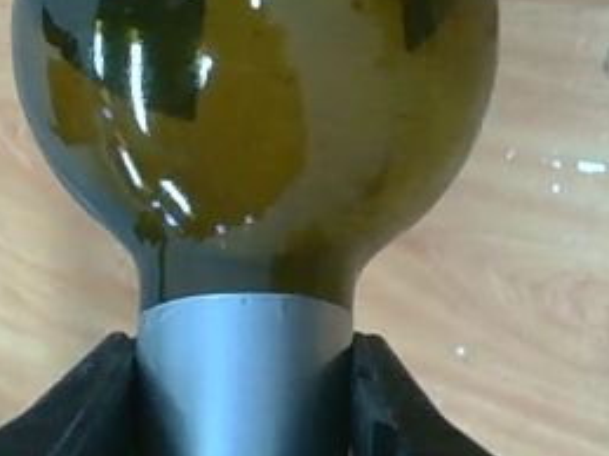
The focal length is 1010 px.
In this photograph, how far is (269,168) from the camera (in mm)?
125

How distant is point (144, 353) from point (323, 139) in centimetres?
3.6

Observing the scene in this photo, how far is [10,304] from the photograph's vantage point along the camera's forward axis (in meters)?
0.489

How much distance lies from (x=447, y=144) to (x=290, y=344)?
0.035 metres

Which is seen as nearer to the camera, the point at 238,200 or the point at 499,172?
the point at 238,200

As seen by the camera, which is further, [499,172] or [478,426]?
[478,426]

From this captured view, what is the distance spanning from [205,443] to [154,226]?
0.091 ft

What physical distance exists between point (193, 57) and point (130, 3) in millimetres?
10

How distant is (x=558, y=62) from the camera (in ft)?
1.018

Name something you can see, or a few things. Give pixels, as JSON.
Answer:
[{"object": "dark green glass wine bottle", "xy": [262, 19]}]

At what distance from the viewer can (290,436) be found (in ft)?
0.399

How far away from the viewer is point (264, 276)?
127 mm

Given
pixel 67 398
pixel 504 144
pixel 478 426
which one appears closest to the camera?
pixel 67 398

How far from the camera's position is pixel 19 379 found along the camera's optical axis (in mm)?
494

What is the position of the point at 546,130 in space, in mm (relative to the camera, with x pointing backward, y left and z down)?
(-316, -75, -30)

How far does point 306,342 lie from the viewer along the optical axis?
0.413ft

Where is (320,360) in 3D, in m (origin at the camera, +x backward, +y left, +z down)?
(-0.127, -0.002, 0.017)

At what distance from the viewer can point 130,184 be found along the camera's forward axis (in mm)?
127
